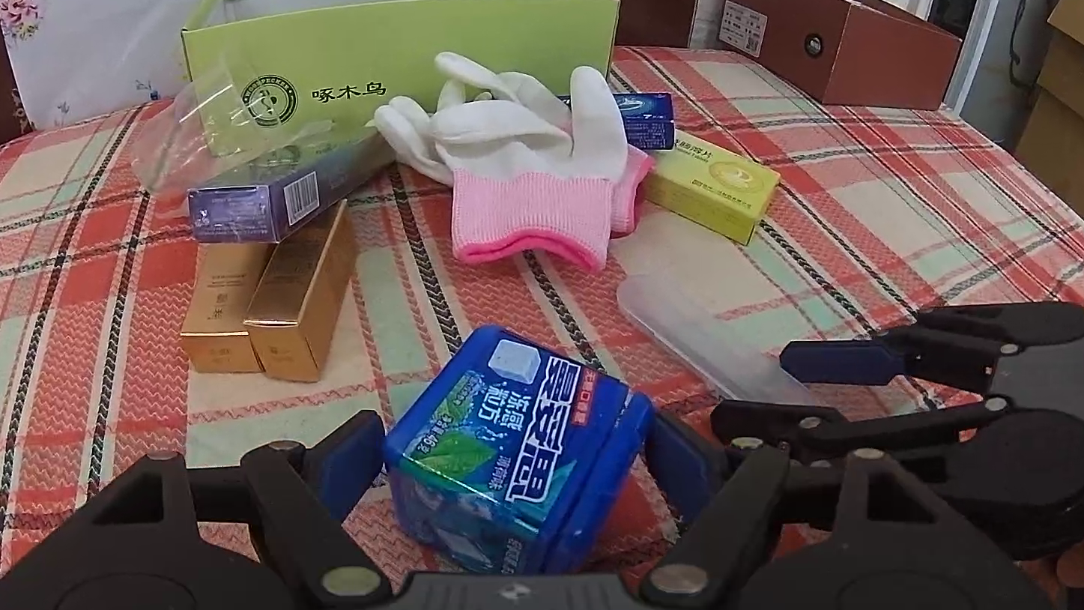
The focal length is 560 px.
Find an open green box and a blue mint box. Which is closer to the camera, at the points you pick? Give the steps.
Open green box: pixel (402, 24), depth ~ 30.1 cm
Blue mint box: pixel (515, 451), depth ~ 12.6 cm
Compare the depths: 12.6 < 30.1
Closer to the camera: blue mint box
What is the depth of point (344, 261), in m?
0.243
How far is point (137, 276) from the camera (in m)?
0.236
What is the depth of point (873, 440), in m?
0.130
